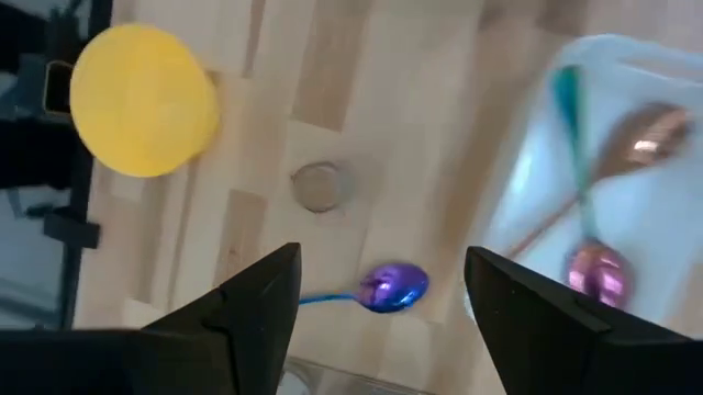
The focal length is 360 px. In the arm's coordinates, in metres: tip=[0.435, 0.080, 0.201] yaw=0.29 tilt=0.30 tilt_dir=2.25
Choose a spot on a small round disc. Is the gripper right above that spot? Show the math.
Small round disc: pixel (319, 183)
Going straight down, the gripper lands at: (392, 201)
Offset right in the image ≈ -0.054 m
Offset up in the image ≈ 0.017 m
Image right, in the arm's axes = (cos(yaw), sin(yaw)) = (cos(0.29), sin(0.29)) = (0.958, 0.286)
Image up, in the arm's axes = (-sin(yaw), cos(yaw)) = (-0.286, 0.958)
Move = offset right × image right + offset up × image up = -0.054 × (0.958, 0.286) + 0.017 × (-0.286, 0.958) = (-0.057, 0.001) m
Target = tip + move = (0.435, 0.080) + (-0.057, 0.001) = (0.378, 0.081) m
Distance to move = √((-0.057)² + 0.001²) = 0.057 m
Lined up (within 0.02 m)? 0.057 ≥ 0.02, so no
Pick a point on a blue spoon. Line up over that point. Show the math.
Blue spoon: pixel (383, 288)
Going straight down, the gripper lands at: (392, 201)
Offset right in the image ≈ -0.007 m
Offset up in the image ≈ -0.076 m
Image right, in the arm's axes = (cos(yaw), sin(yaw)) = (cos(0.29), sin(0.29)) = (0.958, 0.286)
Image up, in the arm's axes = (-sin(yaw), cos(yaw)) = (-0.286, 0.958)
Move = offset right × image right + offset up × image up = -0.007 × (0.958, 0.286) + (-0.076) × (-0.286, 0.958) = (0.015, -0.075) m
Target = tip + move = (0.435, 0.080) + (0.015, -0.075) = (0.450, 0.005) m
Distance to move = √(0.015² + (-0.075)²) = 0.076 m
Lined up already (within 0.02 m)? 0.076 ≥ 0.02, so no
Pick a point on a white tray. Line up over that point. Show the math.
White tray: pixel (648, 219)
Going straight down, the gripper lands at: (392, 201)
Offset right in the image ≈ 0.207 m
Offset up in the image ≈ -0.013 m
Image right, in the arm's axes = (cos(yaw), sin(yaw)) = (cos(0.29), sin(0.29)) = (0.958, 0.286)
Image up, in the arm's axes = (-sin(yaw), cos(yaw)) = (-0.286, 0.958)
Move = offset right × image right + offset up × image up = 0.207 × (0.958, 0.286) + (-0.013) × (-0.286, 0.958) = (0.202, 0.047) m
Target = tip + move = (0.435, 0.080) + (0.202, 0.047) = (0.637, 0.127) m
Distance to move = √(0.202² + 0.047²) = 0.207 m
Lined up already (within 0.02 m)? 0.207 ≥ 0.02, so no
